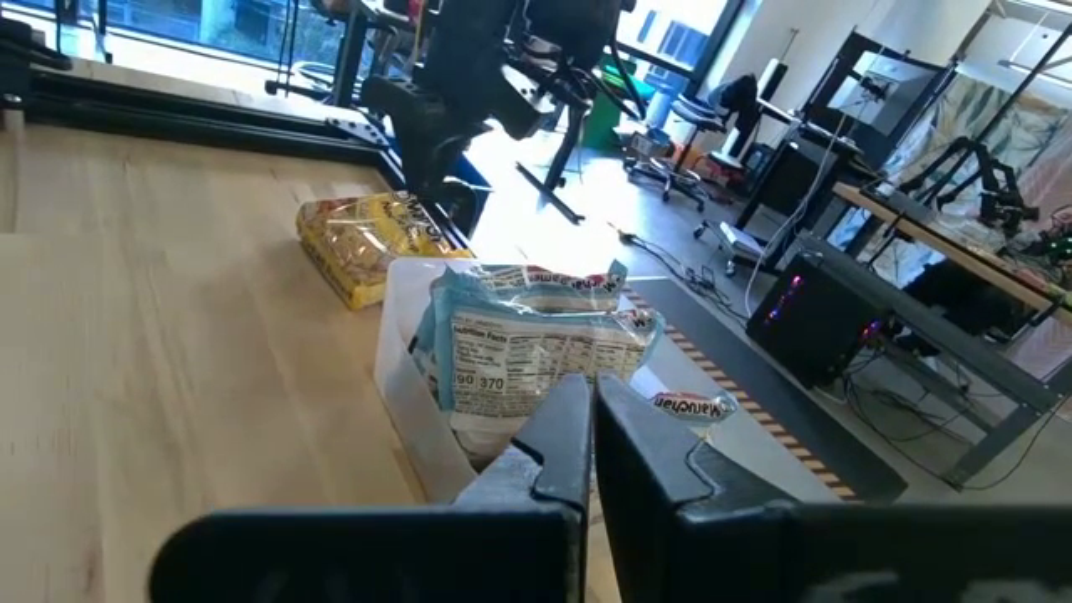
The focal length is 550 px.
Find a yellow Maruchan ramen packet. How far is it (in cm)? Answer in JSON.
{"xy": [362, 231], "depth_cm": 44.0}
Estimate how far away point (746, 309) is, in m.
3.10
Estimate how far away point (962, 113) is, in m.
3.33
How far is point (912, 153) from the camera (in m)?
3.30
